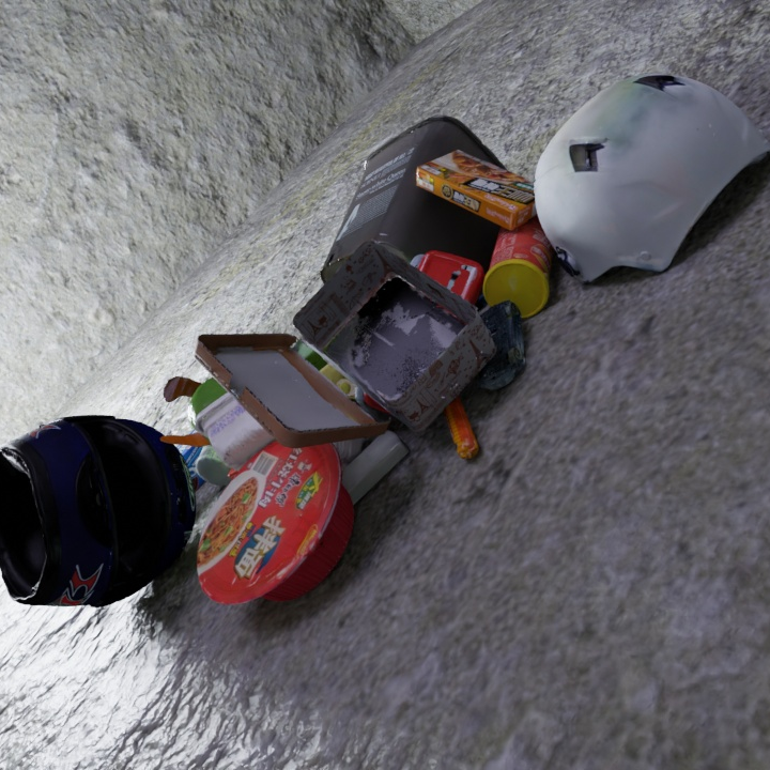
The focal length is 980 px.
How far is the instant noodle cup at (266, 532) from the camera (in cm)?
98.1
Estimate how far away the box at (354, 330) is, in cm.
98.7
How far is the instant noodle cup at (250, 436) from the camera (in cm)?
108.7
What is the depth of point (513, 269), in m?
1.109
